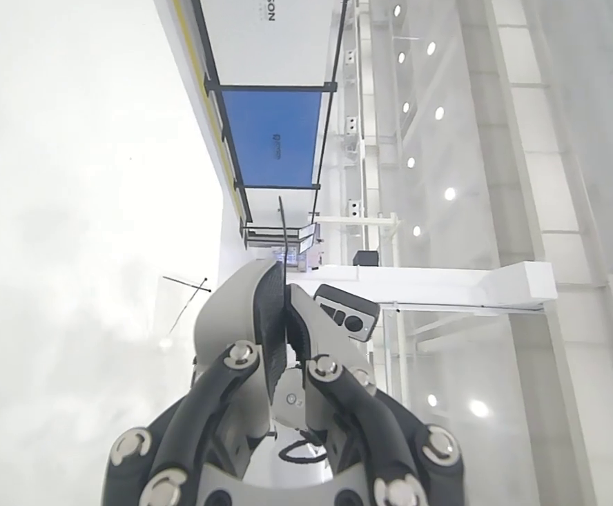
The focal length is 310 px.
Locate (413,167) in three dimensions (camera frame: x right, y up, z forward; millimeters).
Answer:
(1529, 1232, 4771)

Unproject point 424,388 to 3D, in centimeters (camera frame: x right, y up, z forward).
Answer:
(153.5, -182.0, 417.7)

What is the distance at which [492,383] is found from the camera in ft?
10.527

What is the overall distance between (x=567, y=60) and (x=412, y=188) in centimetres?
196.5

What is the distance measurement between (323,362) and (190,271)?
0.568 metres

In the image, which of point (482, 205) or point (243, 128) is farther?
point (482, 205)

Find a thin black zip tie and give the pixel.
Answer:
(282,229)

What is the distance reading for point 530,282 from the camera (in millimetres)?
2497

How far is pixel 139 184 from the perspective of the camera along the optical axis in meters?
0.368

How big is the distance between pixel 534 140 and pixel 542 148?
0.100 meters

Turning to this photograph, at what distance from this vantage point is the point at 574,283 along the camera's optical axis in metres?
2.677

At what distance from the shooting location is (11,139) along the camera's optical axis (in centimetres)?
18.5

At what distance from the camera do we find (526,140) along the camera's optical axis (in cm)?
308.2

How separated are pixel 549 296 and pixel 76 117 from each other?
3070mm

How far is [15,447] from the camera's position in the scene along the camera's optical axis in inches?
7.53

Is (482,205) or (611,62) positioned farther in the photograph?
(482,205)

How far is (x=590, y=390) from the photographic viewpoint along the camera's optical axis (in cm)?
241.2
